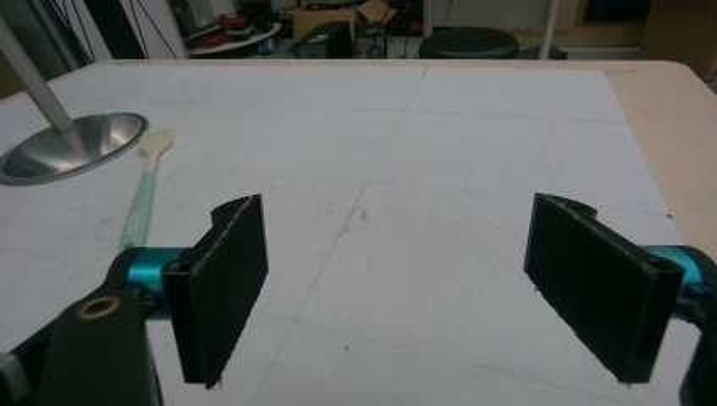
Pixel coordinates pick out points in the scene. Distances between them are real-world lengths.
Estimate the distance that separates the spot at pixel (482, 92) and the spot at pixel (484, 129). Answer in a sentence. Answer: The segment joining the spot at pixel (482, 92) and the spot at pixel (484, 129) has a length of 8.2 centimetres.
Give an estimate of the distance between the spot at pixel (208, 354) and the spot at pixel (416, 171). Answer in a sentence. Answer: Measured point to point, the spot at pixel (208, 354) and the spot at pixel (416, 171) are 23.7 centimetres apart.
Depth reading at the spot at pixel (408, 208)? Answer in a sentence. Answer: The spot at pixel (408, 208) sits 25.5 centimetres from the camera.
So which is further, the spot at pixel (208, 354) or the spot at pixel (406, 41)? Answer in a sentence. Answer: Of the pair the spot at pixel (208, 354) and the spot at pixel (406, 41), the one farther out is the spot at pixel (406, 41).
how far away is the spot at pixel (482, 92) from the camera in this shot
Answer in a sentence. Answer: Measured from the camera, the spot at pixel (482, 92) is 38.8 centimetres away.
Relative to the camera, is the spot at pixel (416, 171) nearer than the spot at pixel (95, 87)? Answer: Yes
